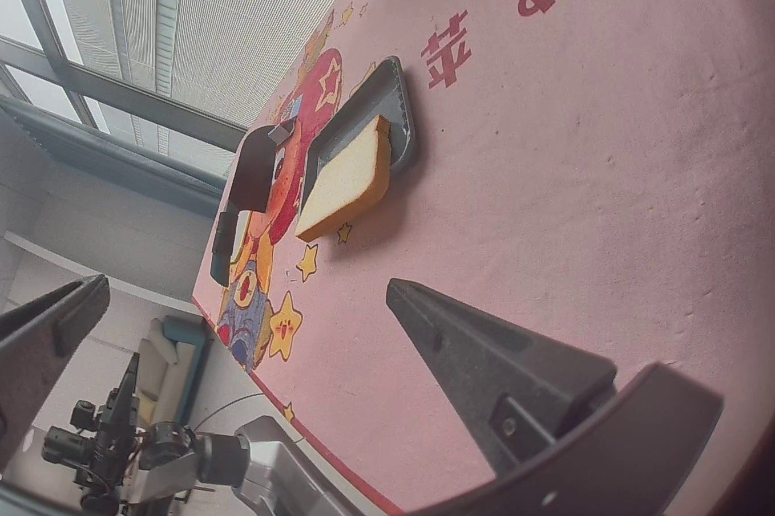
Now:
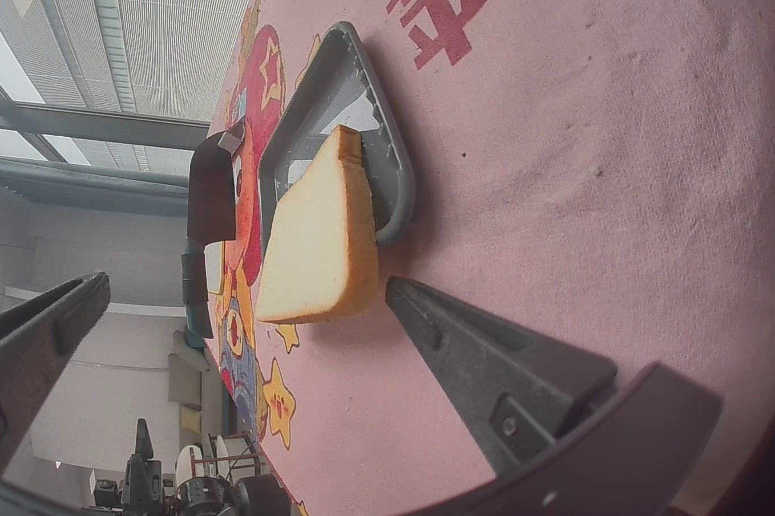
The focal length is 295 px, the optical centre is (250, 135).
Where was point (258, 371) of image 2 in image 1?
[268, 308]
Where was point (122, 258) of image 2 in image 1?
[122, 234]
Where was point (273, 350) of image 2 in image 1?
[288, 285]
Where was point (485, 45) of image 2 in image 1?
[462, 80]
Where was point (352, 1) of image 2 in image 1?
[402, 45]
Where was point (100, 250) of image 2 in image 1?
[105, 221]
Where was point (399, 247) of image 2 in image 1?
[402, 177]
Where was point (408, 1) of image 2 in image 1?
[433, 52]
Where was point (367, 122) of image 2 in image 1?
[395, 117]
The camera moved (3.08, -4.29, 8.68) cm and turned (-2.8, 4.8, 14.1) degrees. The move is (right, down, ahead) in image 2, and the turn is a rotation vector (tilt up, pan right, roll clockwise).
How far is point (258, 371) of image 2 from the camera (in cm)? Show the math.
Match in image 1: (268, 308)
Lens distortion: too large to triangulate
Estimated depth: about 22.4 cm
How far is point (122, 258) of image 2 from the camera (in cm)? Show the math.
Match in image 1: (122, 234)
Lens distortion: too large to triangulate
Estimated depth: about 362.8 cm
